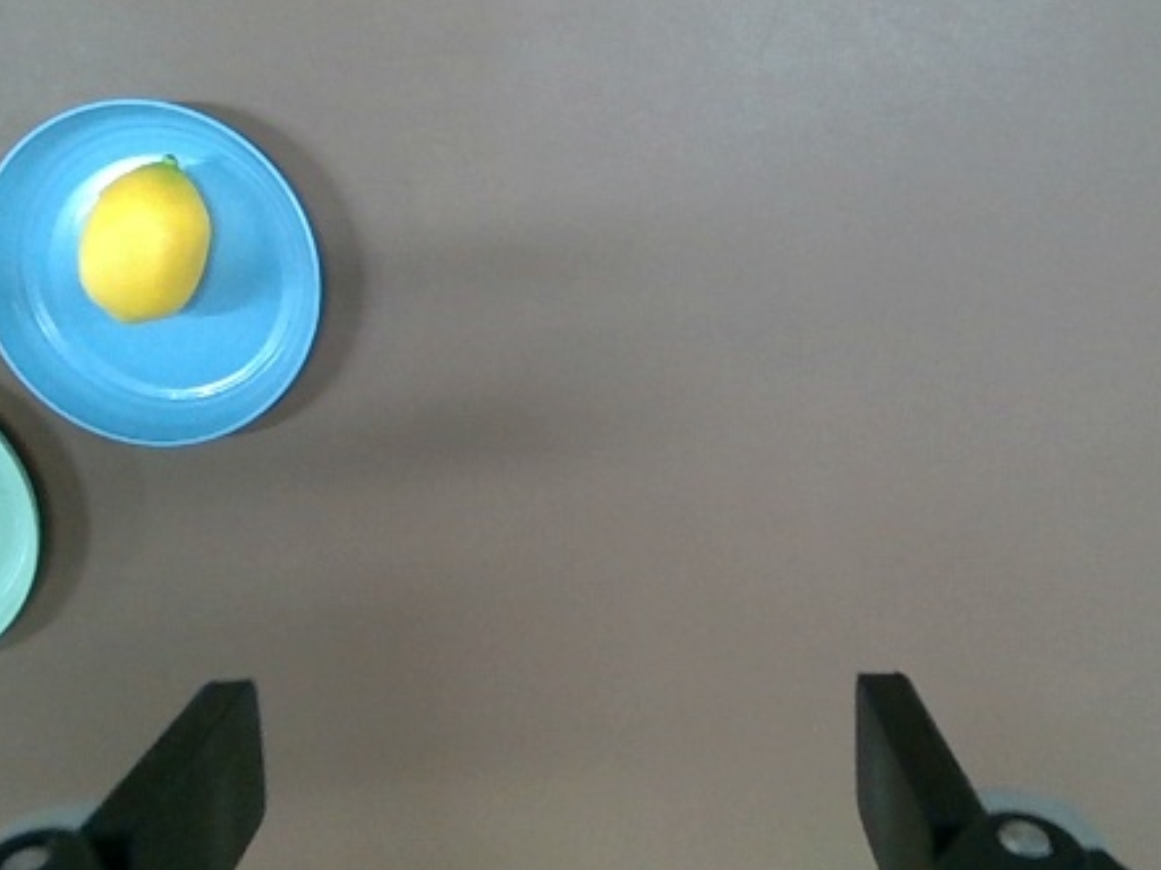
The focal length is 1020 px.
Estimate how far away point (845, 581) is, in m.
0.620
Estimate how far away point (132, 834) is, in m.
0.113
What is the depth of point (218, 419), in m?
0.593
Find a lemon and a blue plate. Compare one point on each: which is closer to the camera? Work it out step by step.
Lemon: at (142, 252), depth ≈ 53.3 cm
Blue plate: at (189, 377), depth ≈ 59.8 cm
Comparison: 53.3 < 59.8
Answer: lemon
